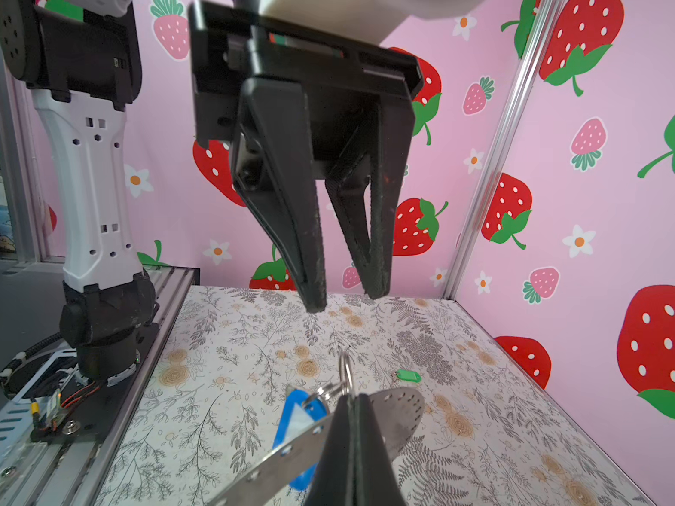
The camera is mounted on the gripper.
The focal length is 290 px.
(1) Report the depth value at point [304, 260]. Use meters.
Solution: 0.110 metres.
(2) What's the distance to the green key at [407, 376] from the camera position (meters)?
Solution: 0.541 metres.
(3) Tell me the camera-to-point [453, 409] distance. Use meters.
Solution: 0.492 metres.
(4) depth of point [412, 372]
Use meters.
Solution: 0.553 metres.
